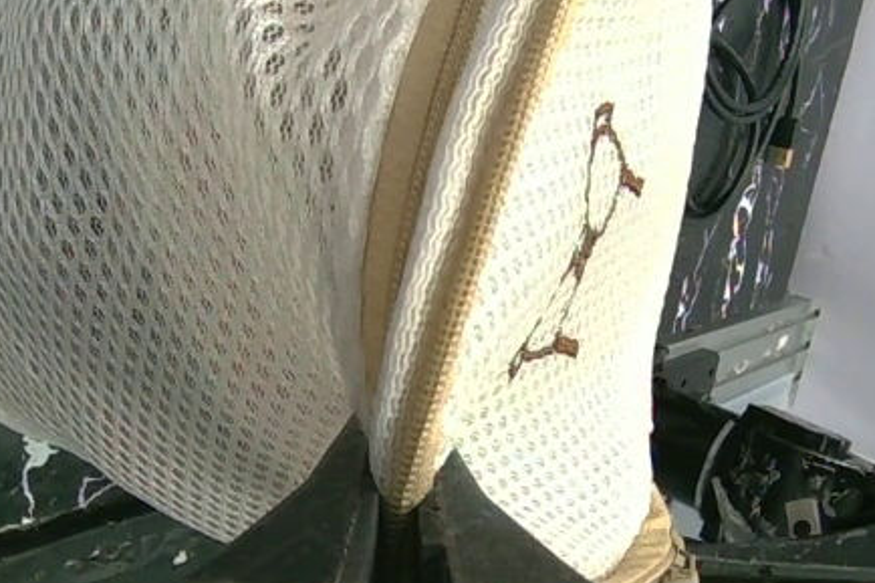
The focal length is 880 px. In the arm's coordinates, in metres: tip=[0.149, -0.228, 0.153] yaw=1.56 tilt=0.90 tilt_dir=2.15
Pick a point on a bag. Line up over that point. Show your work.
Bag: pixel (287, 91)
Spot straight below the gripper: (32, 249)
Error right in the picture ~ -0.014 m (measured in the arm's xy plane; from this camera angle, the point appears right of the landing spot)
Error up in the picture ~ 0.058 m
Picture right, in the arm's axes = (cos(yaw), sin(yaw)) = (cos(1.56), sin(1.56)) = (0.011, 1.000)
Picture up, in the arm's axes = (-sin(yaw), cos(yaw)) = (-1.000, 0.011)
Move = error right * picture right + error up * picture up = -0.014 * (0.011, 1.000) + 0.058 * (-1.000, 0.011) = (-0.058, -0.013) m
Goal = tip + move = (0.149, -0.228) + (-0.058, -0.013) = (0.091, -0.241) m
Distance to move = sqrt((-0.058)**2 + (-0.013)**2) = 0.059 m
Lined up to begin with (within 0.02 m)? 0.059 >= 0.02, so no
